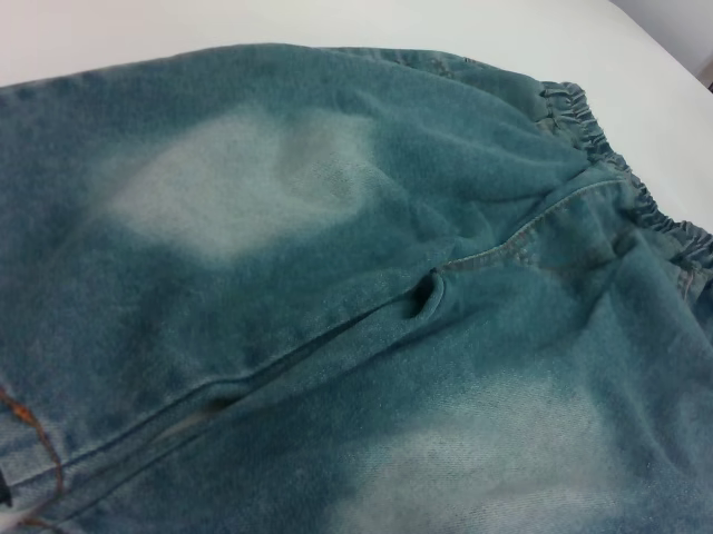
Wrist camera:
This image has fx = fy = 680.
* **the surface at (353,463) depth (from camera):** 27.5cm
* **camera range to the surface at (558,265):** 42.6cm
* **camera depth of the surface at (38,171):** 30.1cm
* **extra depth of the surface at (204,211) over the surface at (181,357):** 6.0cm
